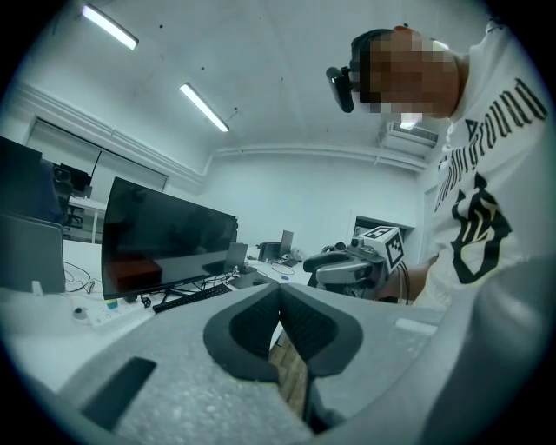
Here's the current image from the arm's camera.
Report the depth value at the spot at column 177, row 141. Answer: Approximately 8.2 ft.
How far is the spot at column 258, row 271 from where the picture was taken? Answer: 4.1 ft.
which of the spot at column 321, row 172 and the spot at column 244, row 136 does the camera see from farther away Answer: Looks like the spot at column 244, row 136.
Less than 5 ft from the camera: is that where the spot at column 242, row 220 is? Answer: No.
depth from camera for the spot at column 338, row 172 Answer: I'd say 8.1 ft.
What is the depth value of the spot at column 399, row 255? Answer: Its depth is about 0.6 ft.
